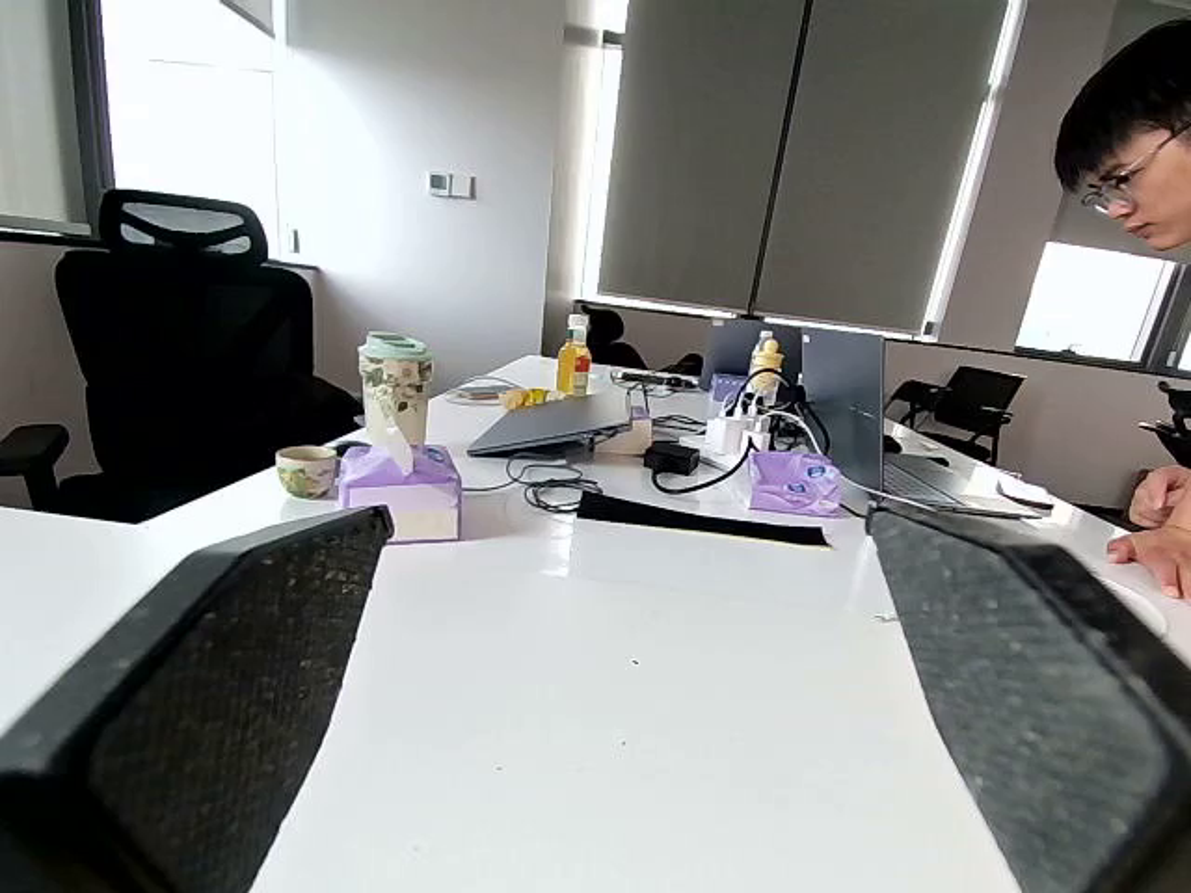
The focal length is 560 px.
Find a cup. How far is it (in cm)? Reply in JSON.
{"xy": [307, 469], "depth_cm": 56.4}
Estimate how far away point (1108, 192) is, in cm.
77.9
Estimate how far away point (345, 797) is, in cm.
25.9
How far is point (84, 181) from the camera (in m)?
1.384
